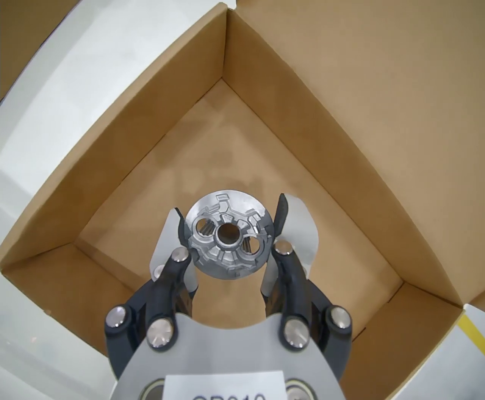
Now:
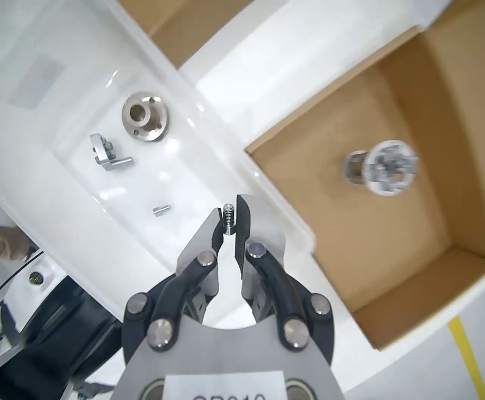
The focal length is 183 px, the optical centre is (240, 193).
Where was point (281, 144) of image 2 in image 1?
[118, 212]
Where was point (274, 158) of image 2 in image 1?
[112, 233]
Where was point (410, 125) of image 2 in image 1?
[292, 151]
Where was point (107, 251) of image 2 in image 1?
out of view
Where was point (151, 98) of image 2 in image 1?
out of view
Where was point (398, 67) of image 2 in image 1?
[240, 79]
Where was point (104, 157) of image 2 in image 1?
out of view
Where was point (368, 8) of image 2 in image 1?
[200, 10]
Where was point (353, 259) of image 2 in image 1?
hidden
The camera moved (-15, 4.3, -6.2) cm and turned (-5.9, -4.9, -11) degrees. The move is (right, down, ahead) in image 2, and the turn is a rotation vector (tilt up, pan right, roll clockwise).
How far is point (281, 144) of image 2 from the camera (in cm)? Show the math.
Match in image 1: (118, 212)
Lens distortion: small
With the camera's turn undone = (118, 212) rotated by (5.9, 4.9, 11) degrees = (140, 172)
Shift in x = 140 − 281 = -141 px
Pixels from centre = 140 − 240 = -100 px
Depth = (focal length × move right − pixels from centre × move ahead) ÷ shift = (183 × (-15) − (-100) × (-6.2)) ÷ (-141) = (-2745 − 620) ÷ (-141) = -3365 ÷ (-141) = 23.9 cm
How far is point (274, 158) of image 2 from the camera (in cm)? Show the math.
Match in image 1: (112, 233)
Lens distortion: small
With the camera's turn undone = (112, 233) rotated by (5.9, 4.9, 11) degrees = (132, 190)
Shift in x = 132 − 274 = -142 px
Pixels from centre = 132 − 240 = -108 px
Depth = (focal length × move right − pixels from centre × move ahead) ÷ shift = (183 × (-15) − (-108) × (-6.2)) ÷ (-142) = (-2745 − 669.6) ÷ (-142) = -3414.6 ÷ (-142) = 24.0 cm
